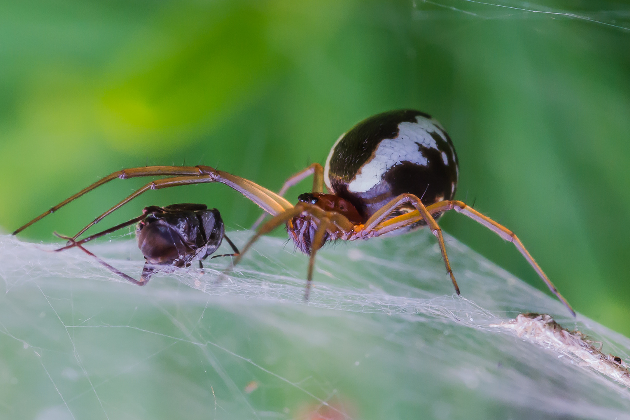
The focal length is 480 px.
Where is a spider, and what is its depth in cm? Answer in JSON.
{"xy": [358, 186], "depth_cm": 1.4}
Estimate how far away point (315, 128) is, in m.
0.017
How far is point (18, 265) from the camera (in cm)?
1.2
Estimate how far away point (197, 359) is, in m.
0.012
